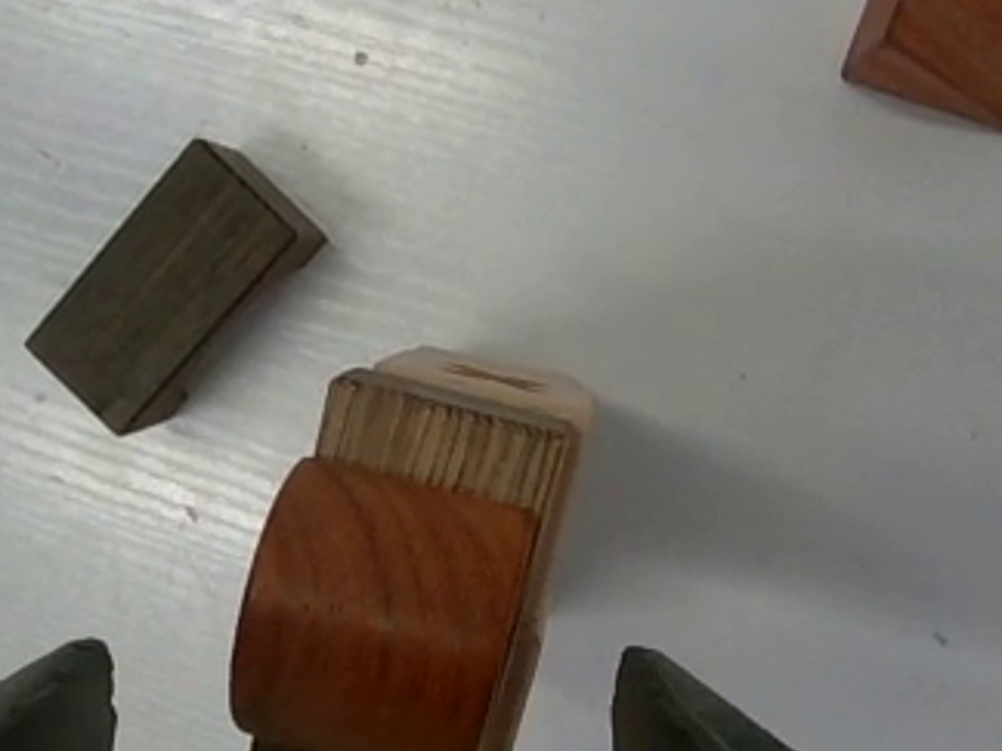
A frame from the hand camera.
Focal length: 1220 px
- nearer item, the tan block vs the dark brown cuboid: The tan block.
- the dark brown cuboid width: 3 centimeters.
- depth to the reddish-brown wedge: 22 centimeters.
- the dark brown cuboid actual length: 6 centimeters.
